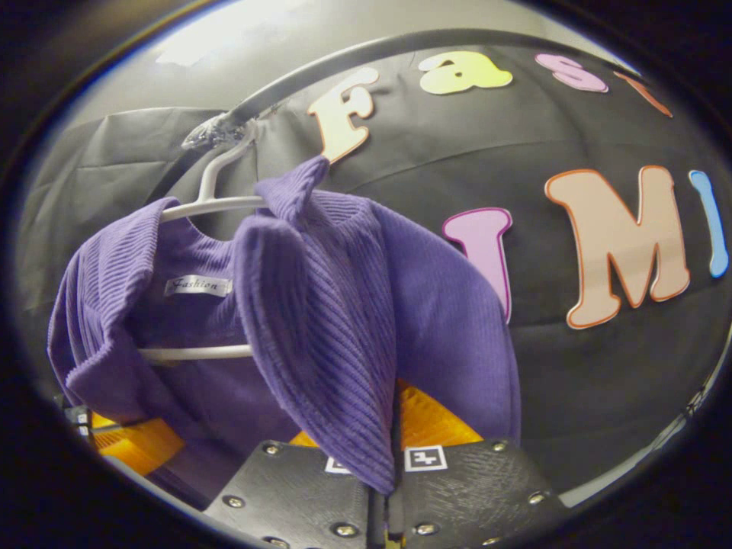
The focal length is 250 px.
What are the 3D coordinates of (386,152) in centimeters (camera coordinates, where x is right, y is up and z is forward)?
(4.2, 30.8, 47.7)

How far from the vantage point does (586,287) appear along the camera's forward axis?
279 millimetres

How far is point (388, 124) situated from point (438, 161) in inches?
7.31

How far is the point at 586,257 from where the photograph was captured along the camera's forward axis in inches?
10.71

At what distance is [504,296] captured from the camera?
37.2 cm

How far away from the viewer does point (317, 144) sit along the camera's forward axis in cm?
59.0

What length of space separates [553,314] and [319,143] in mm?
723

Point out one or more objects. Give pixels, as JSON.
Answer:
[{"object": "white hanger", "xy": [213, 202]}]

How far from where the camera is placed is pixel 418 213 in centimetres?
44.6

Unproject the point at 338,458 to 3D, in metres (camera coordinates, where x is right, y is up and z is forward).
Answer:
(-0.011, -0.070, 0.060)

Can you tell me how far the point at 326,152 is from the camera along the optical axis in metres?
0.570

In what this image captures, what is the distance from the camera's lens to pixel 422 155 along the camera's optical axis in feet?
1.421

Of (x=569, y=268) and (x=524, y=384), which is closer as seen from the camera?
(x=569, y=268)

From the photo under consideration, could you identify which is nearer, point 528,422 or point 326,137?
point 528,422

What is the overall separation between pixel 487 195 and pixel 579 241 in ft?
0.614

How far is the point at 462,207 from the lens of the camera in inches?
15.77

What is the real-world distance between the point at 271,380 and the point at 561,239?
0.441m
